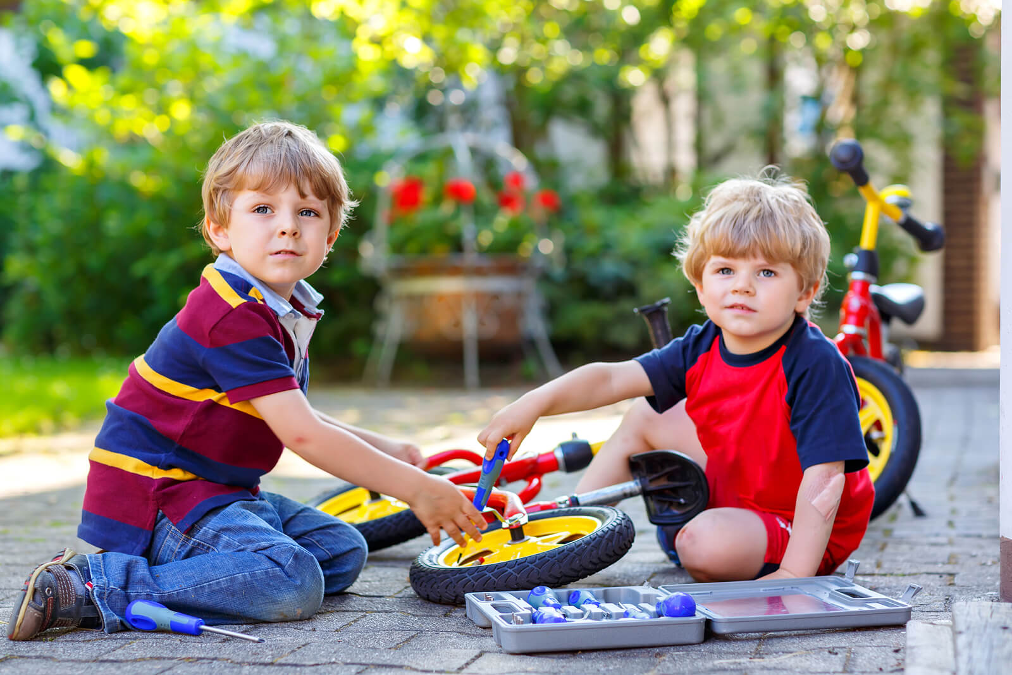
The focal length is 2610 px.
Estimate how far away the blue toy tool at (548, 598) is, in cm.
262.2
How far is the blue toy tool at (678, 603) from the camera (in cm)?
257.8
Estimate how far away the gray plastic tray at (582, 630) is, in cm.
254.5
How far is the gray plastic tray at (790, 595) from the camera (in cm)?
262.0
